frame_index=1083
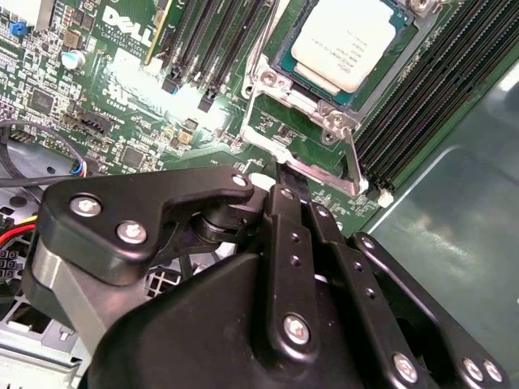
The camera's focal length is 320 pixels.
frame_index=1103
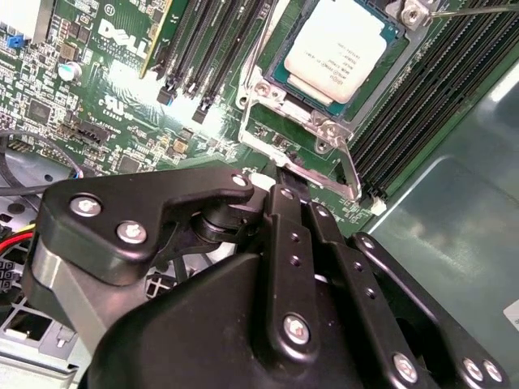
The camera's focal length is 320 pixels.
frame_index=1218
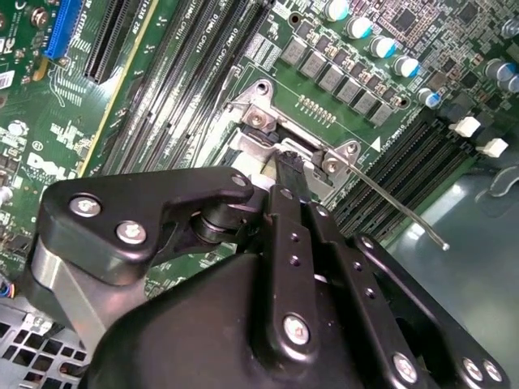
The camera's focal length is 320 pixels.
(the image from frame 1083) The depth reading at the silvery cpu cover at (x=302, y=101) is 18.3 centimeters.
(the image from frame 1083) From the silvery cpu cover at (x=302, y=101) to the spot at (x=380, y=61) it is 4.6 centimeters.
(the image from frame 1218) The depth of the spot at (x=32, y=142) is 16.4 centimeters.
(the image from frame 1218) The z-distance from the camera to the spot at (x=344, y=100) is 14.8 centimeters.
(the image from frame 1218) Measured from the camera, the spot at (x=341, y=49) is 14.2 centimeters away.
